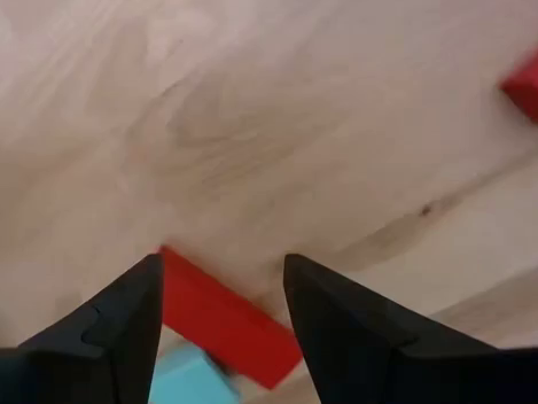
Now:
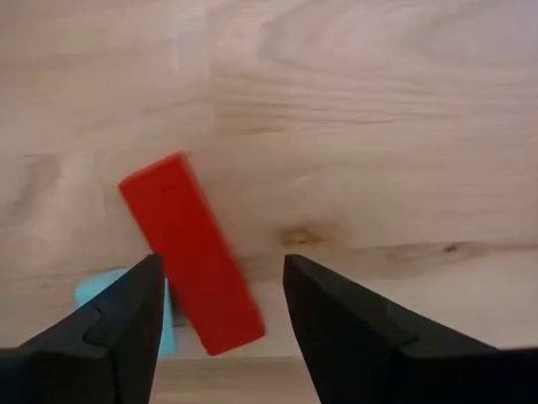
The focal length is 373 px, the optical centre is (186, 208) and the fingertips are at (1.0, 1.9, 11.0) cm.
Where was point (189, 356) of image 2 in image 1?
[256, 395]
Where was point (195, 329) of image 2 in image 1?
[245, 375]
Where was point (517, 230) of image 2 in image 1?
[474, 168]
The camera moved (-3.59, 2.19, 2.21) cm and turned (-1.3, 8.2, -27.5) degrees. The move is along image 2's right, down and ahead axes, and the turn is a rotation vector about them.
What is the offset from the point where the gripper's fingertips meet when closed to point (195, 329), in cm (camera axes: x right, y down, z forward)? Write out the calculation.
Same point in image 1: (245, 375)
Lens distortion: small
Corrected for the turn = (245, 375) rotated by (1.3, -8.2, 27.5) degrees = (112, 361)
Shift in x = 112 - 195 = -83 px
Pixels from centre = 112 - 186 = -74 px
Depth = (focal length * move right - pixels from centre * move ahead) / shift = (373 * (-3.59) - (-74) * 2.21) / (-83) = (-1339.07 - (-163.54)) / (-83) = -1175.53 / (-83) = 14.2 cm
Right of the camera = (x - centre x) * depth / focal length = (195 - 186) * 14.2 / 373 = 0.3 cm
Down from the camera = (y - centre y) * depth / focal length = (329 - 208) * 14.2 / 373 = 4.6 cm
From the fingertips = (right, down, depth) - fingertips = (0.3, 4.6, 14.2) - (1.0, 1.9, 11.0) = (-0.7, 2.7, 3.2) cm
If I closed now, would that point be between the fingertips? no
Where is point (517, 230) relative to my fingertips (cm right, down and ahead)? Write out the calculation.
Same point in image 1: (474, 168)
Lens distortion: small
Corrected for the turn = (474, 168) rotated by (1.3, -8.2, 27.5) degrees = (388, 277)
Shift in x = 388 - 517 = -129 px
Pixels from centre = 388 - 186 = 202 px
Depth = (focal length * move right - pixels from centre * move ahead) / shift = (373 * (-3.59) - 202 * 2.21) / (-129) = (-1339.07 - 446.42) / (-129) = -1785.49 / (-129) = 13.8 cm
Right of the camera: about 12.4 cm
Down from the camera: about 0.8 cm
From the fingertips = (right, down, depth) - fingertips = (12.4, 0.8, 13.8) - (1.0, 1.9, 11.0) = (11.4, -1.1, 2.8) cm
If I closed now, would that point be between the fingertips? no
